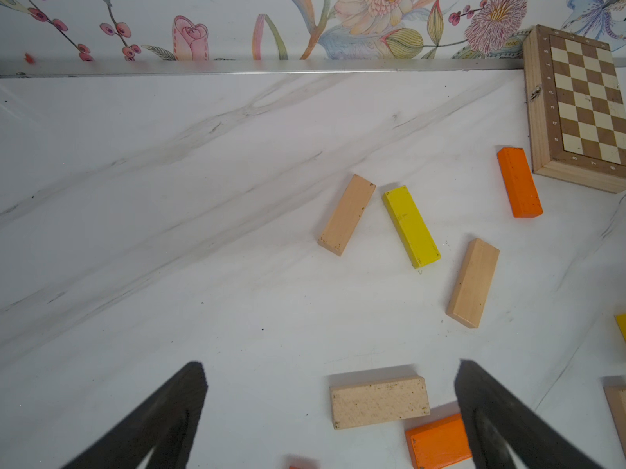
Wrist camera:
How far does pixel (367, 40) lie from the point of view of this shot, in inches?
15.1
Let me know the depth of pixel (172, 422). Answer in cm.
8.2
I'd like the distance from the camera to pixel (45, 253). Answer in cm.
28.1
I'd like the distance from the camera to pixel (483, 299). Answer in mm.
264
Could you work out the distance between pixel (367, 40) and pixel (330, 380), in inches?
16.8
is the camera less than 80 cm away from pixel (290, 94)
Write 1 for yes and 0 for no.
1
